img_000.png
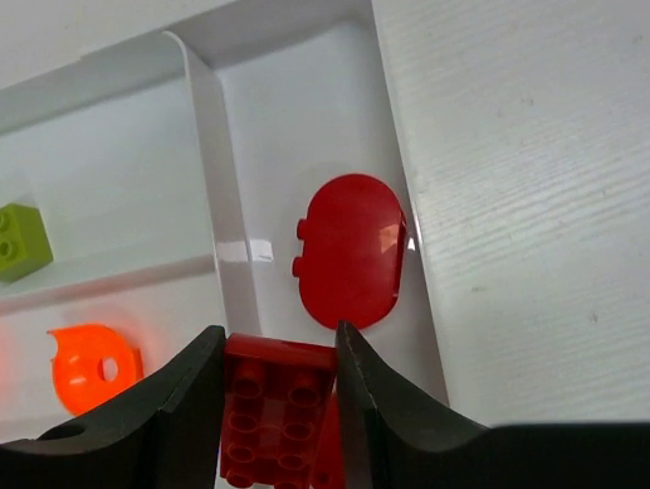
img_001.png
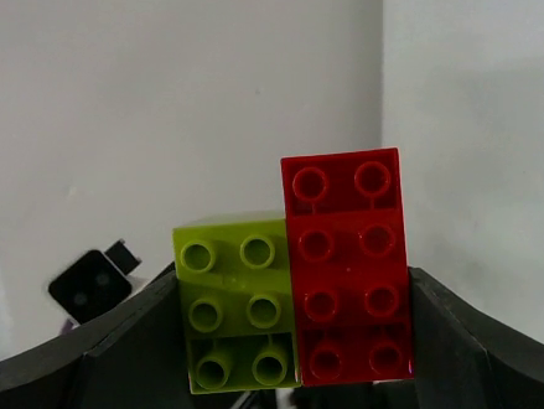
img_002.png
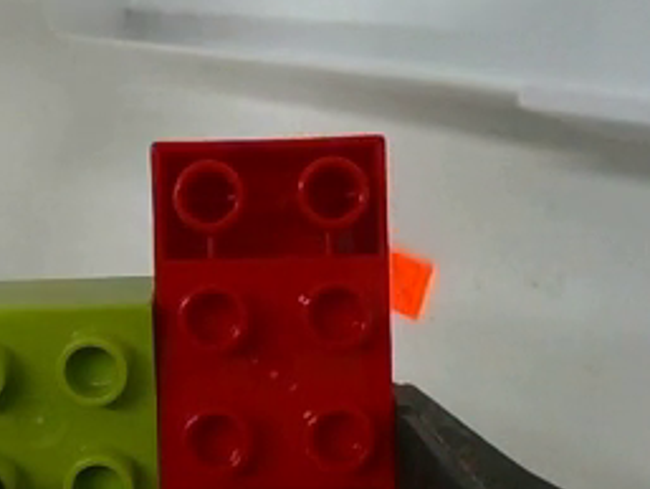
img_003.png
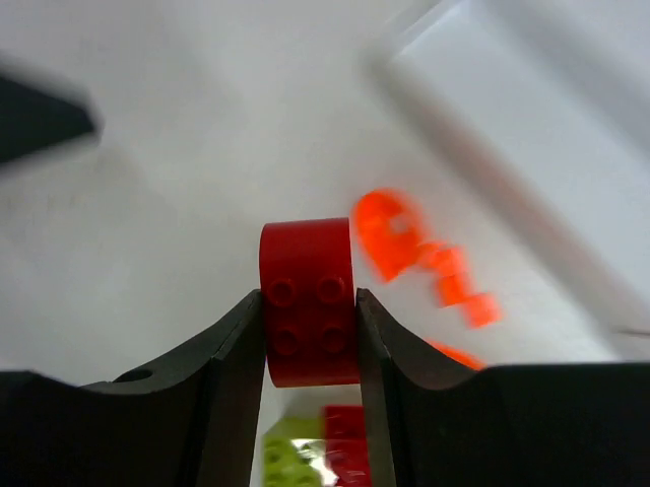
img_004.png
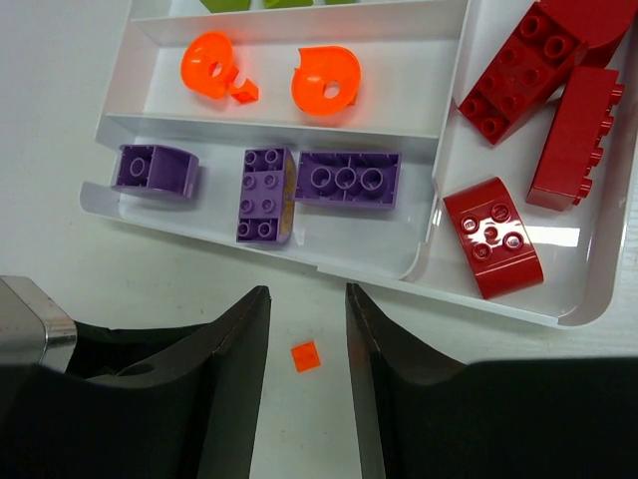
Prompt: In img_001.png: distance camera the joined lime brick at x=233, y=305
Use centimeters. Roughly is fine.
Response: 13

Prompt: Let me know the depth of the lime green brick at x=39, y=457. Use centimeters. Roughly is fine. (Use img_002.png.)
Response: 13

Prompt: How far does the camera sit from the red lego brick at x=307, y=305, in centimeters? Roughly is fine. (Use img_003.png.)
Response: 13

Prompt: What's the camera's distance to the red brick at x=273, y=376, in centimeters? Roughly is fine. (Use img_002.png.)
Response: 13

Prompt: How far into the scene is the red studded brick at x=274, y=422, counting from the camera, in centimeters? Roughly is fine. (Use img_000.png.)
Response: 14

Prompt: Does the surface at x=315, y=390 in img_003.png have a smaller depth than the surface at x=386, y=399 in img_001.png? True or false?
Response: true

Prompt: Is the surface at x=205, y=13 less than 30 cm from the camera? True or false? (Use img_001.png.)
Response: false

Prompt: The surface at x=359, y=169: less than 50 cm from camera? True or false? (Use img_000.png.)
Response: true

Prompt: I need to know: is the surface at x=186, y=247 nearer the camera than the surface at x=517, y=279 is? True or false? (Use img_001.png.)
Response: true

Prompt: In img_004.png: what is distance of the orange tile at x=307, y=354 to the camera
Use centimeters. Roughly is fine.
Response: 25

